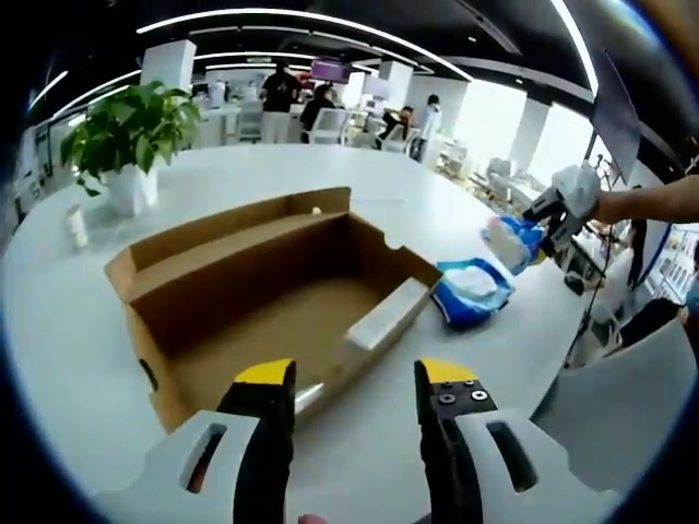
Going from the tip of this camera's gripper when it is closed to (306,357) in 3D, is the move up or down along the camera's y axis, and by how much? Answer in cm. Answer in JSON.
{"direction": "down", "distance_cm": 5.2}

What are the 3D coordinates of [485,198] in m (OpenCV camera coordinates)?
(2.210, -1.088, 3.457)

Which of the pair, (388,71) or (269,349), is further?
(388,71)

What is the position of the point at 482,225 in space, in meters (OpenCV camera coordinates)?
(0.389, -0.111, 0.641)

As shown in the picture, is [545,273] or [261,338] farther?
[545,273]

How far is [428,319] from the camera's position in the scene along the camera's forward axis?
31.2 centimetres

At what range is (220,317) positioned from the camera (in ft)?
0.744

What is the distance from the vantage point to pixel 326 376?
21.4 cm

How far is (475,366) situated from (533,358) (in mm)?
135

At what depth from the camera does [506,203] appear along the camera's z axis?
304.3cm

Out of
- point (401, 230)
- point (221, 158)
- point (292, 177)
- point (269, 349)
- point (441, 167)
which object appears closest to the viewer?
point (269, 349)

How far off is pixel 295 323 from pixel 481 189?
14.494 ft

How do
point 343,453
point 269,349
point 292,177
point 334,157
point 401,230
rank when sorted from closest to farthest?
point 343,453 < point 269,349 < point 401,230 < point 292,177 < point 334,157

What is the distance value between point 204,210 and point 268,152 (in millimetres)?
502

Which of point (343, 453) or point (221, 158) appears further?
point (221, 158)

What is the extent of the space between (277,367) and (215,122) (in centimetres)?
319.2

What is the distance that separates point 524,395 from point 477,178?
4.650 meters

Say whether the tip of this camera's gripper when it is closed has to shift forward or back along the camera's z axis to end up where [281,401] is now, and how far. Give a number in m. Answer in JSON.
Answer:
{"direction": "back", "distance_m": 0.053}

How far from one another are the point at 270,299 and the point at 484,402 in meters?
0.262

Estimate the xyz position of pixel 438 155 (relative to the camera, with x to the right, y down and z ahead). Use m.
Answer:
(1.553, -2.020, 3.914)

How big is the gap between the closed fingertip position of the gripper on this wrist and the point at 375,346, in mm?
73

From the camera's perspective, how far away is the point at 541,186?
3177mm

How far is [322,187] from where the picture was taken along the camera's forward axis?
59.1cm

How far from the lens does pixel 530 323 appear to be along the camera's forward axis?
339mm

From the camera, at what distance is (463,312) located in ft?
0.922

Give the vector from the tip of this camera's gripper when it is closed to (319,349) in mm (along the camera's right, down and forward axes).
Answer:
(-39, 47, 115)

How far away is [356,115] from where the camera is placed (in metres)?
3.616
